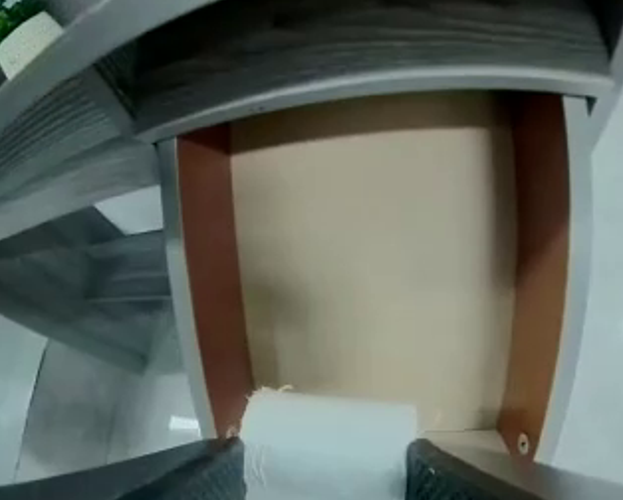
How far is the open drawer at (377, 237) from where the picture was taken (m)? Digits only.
0.165
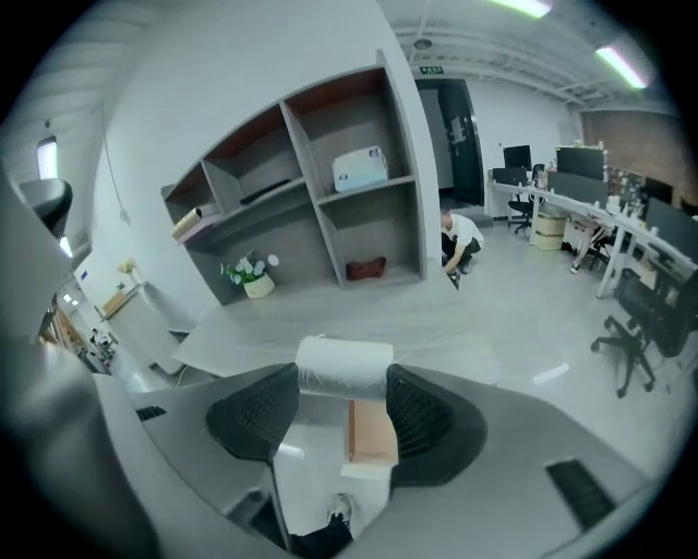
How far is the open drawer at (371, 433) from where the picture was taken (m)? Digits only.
0.299
